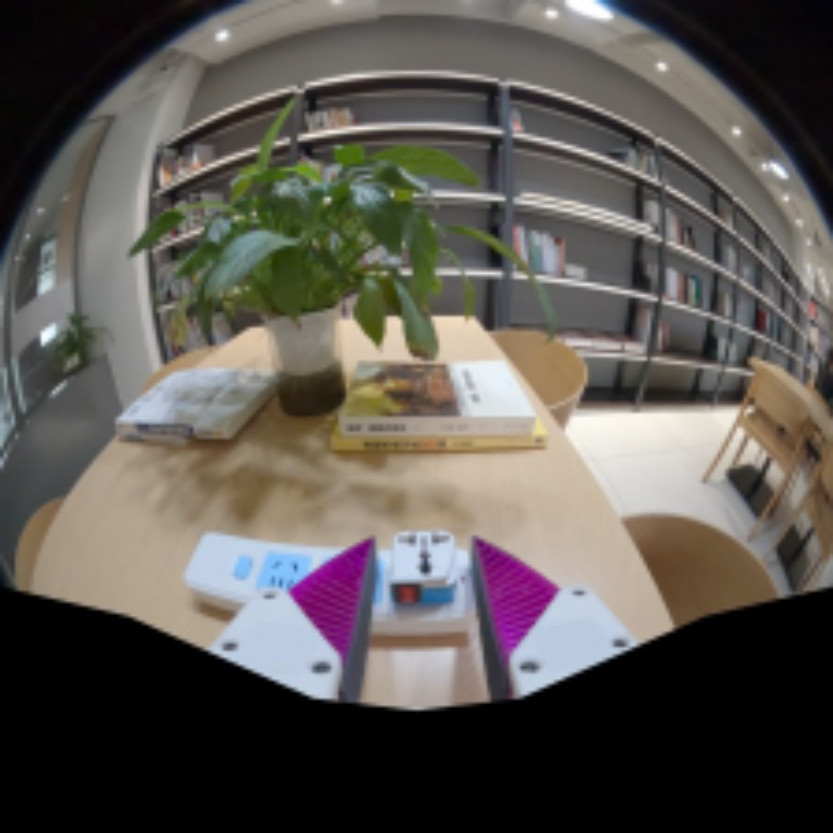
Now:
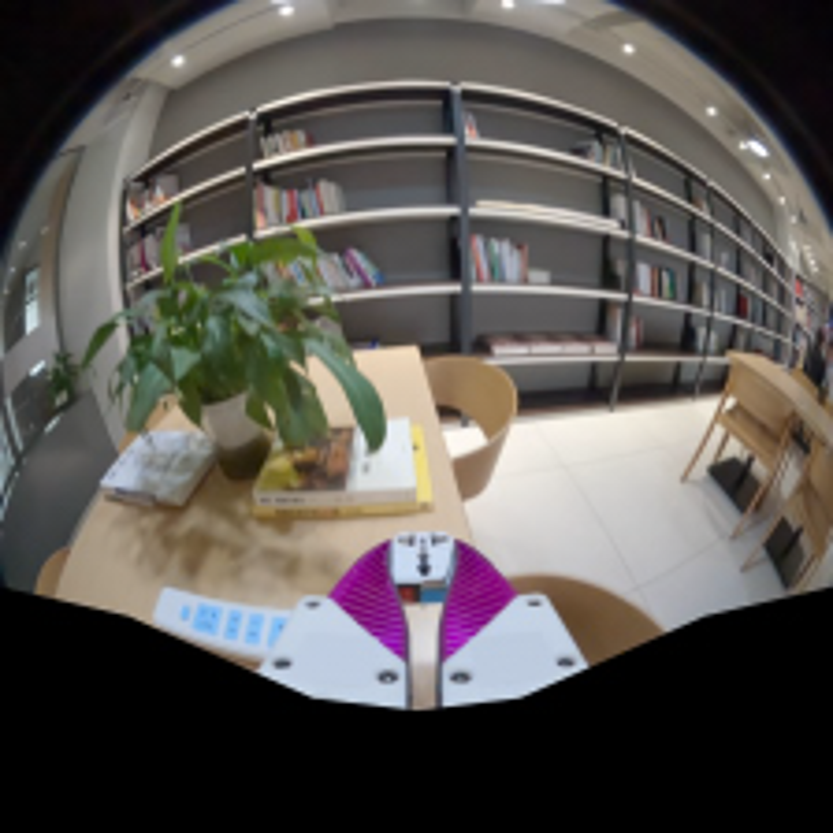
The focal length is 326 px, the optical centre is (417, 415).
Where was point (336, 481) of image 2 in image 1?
[446, 407]
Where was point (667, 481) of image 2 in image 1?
[689, 481]
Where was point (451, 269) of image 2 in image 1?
[490, 257]
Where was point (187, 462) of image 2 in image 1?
[237, 395]
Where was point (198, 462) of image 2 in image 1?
[252, 395]
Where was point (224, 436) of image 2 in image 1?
[293, 364]
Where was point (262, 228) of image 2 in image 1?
hidden
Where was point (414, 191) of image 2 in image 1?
[457, 178]
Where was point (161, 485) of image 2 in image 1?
[203, 416]
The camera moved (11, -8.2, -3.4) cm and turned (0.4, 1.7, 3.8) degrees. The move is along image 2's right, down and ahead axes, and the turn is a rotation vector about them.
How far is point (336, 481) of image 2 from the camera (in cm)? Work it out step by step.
Same point in image 1: (446, 407)
Lens distortion: small
With the camera's turn undone = (446, 407) rotated by (-0.4, -1.7, -3.8) degrees = (436, 408)
Shift in x = 436 - 336 = 100 px
Pixels from centre = 436 - 417 = 19 px
Depth = (focal length * move right - pixels from centre * move ahead) / shift = (326 * 11 - 19 * (-3.4)) / 100 = (3586 - (-64.6)) / 100 = 3650.6 / 100 = 36.5 cm
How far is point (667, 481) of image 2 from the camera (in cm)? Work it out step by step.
Same point in image 1: (689, 481)
Lens distortion: too large to triangulate
Depth by eye ~ 129.0 cm
